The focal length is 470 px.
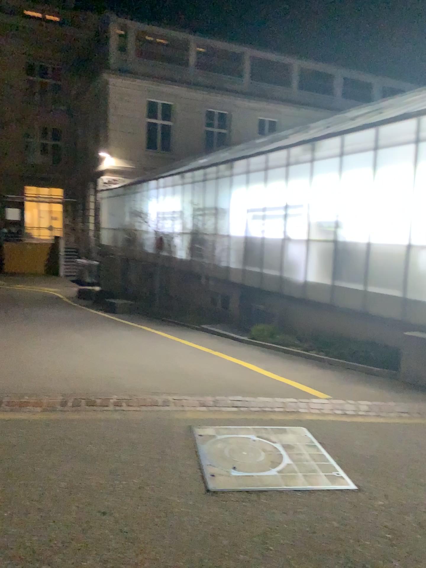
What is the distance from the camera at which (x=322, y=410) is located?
483 centimetres

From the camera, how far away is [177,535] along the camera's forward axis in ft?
8.93

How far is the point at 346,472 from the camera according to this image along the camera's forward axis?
3.59m

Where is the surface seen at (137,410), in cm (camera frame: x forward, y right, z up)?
(455, -72, -128)

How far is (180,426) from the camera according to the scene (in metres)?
4.27

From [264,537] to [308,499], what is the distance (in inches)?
21.5

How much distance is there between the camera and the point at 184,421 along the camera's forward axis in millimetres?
4379

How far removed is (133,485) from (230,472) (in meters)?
0.72

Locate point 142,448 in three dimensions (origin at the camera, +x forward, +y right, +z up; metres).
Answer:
(3.79, -0.56, -1.37)

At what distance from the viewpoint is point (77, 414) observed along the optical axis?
4352 millimetres

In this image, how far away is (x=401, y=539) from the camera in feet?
9.19

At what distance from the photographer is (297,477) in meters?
3.45

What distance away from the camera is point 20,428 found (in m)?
4.01

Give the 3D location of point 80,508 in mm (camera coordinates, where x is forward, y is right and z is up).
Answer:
(2928, -822, -1432)
